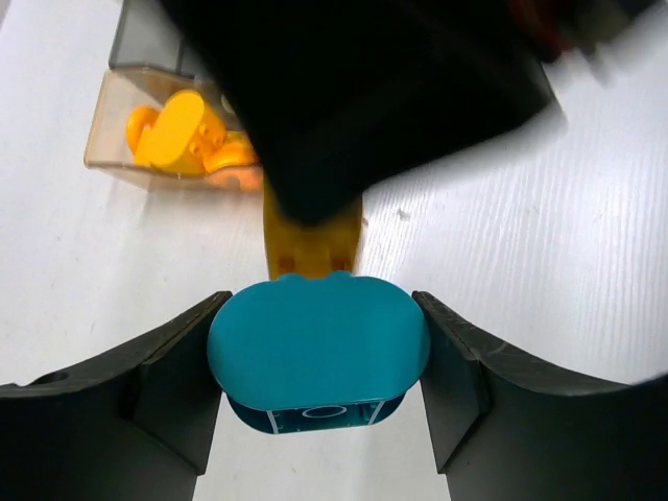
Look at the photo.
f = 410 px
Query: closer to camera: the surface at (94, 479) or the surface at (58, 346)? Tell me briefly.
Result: Should be the surface at (94, 479).
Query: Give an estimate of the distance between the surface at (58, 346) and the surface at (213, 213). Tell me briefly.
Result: I get 0.18 metres.
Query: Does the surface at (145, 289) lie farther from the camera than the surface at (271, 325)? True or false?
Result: true
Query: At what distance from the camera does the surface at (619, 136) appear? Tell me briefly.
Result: I'd estimate 0.26 metres.
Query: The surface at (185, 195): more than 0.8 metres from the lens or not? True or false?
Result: false
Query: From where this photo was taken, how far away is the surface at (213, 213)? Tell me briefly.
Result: About 0.34 metres.
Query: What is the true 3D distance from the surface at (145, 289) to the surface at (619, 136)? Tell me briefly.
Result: 0.37 metres
